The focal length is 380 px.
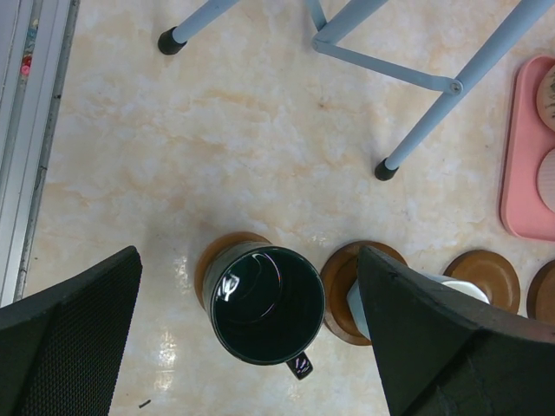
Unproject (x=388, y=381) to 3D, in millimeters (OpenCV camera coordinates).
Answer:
(34, 54, 119)

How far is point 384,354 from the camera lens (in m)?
0.123

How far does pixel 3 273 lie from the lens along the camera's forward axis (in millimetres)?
304

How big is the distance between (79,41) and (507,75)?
472mm

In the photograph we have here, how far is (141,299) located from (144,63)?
0.214 m

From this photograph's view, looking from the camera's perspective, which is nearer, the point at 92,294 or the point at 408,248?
the point at 92,294

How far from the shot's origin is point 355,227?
1.321ft

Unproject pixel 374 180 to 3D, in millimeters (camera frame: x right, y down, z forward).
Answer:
(102, -29, 409)

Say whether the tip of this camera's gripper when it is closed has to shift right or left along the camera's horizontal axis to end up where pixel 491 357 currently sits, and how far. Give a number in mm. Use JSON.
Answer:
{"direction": "right", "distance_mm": 51}

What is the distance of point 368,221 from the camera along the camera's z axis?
1.338 ft

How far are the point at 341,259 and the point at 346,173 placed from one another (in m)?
0.089

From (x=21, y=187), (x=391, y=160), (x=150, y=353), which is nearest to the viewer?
(x=21, y=187)

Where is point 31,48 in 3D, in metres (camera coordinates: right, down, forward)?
(-0.215, -0.140, 0.308)

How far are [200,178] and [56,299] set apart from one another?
26.7cm

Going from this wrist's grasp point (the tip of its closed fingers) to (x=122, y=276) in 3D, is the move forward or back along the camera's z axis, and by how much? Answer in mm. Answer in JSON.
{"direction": "back", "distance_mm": 26}

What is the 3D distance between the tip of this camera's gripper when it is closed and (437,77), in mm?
200

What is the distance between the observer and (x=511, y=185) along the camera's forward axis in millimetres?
458

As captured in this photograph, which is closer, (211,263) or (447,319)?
(447,319)

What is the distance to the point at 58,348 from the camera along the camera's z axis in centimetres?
8.1

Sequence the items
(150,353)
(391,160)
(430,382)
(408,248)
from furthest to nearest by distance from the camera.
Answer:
(408,248) > (391,160) > (150,353) > (430,382)

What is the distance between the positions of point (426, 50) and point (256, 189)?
25.0 centimetres

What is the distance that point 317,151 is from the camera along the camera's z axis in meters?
0.387

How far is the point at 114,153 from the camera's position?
323 mm

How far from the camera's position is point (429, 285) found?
0.348 ft

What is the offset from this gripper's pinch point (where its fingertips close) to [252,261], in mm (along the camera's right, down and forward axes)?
(-12, 31, 204)

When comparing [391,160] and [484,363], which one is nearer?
[484,363]

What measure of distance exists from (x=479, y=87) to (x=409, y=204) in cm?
16.7
